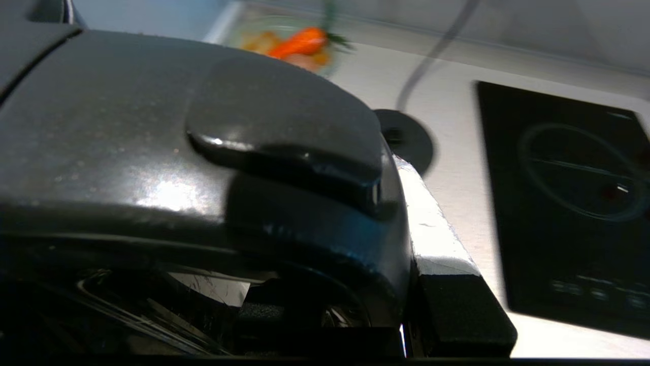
Looking through the camera, the spot at 631,145 is about 58.4 cm away.
Looking through the camera, the spot at 462,150 is about 54.2 cm away.
Looking through the camera, the spot at 635,127 is about 61.0 cm away.
Looking through the camera, the spot at 618,51 is about 62.2 cm away.
